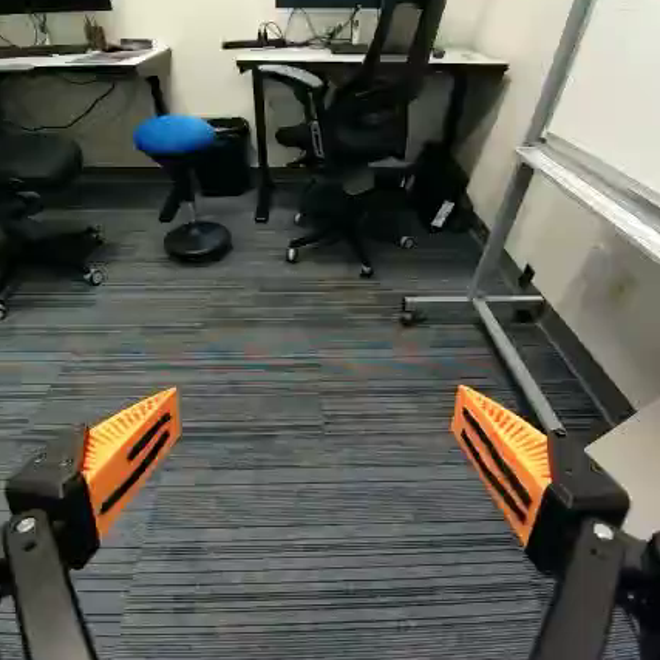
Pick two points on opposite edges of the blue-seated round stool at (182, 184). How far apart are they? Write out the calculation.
Actual size ~ 61.4 cm
Endpoints: (171, 114), (194, 262)
Size in pixels = sqrt((194 - 171)**2 + (262 - 114)**2) = 150 px
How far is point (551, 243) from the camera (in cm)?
139.6
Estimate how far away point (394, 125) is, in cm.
148.7
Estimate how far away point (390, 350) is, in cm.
134.9
